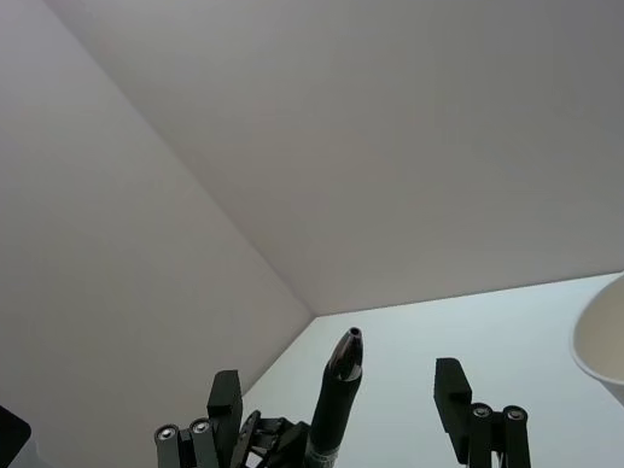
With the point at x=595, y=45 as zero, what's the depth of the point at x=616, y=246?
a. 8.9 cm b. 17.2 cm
a
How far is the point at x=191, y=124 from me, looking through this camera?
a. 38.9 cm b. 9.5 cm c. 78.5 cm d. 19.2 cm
c
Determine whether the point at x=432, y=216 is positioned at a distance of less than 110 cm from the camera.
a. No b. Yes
b
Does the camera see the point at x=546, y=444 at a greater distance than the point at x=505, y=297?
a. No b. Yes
a
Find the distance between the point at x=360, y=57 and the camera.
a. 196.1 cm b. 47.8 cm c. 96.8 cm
b
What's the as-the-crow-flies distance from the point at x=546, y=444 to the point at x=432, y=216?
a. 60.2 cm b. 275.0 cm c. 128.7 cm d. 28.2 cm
d
